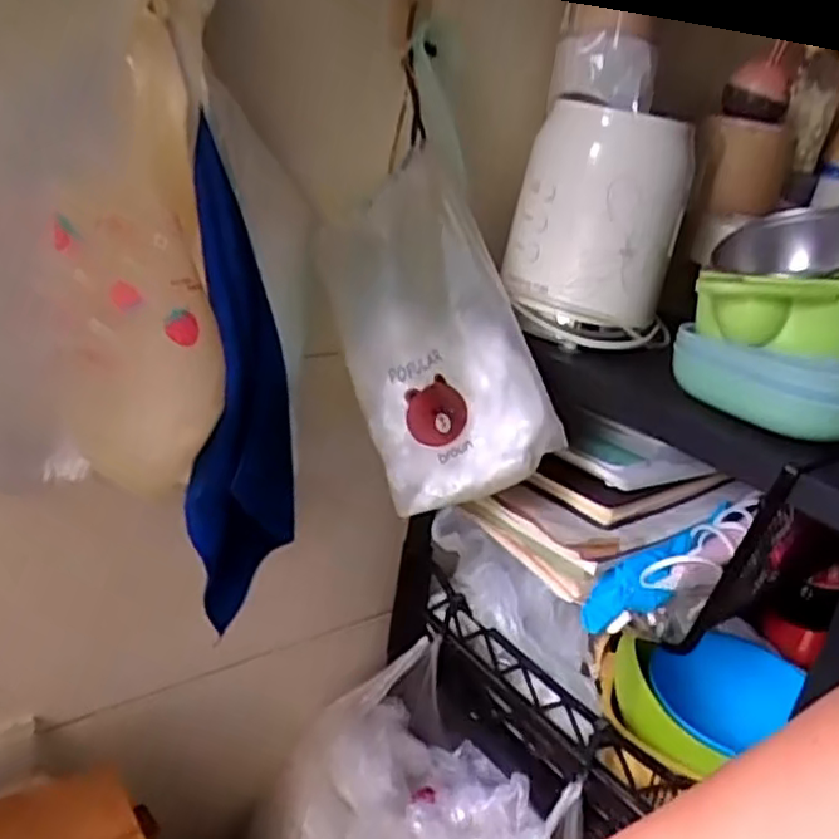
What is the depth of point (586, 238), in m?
0.583
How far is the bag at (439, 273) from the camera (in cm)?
55.8
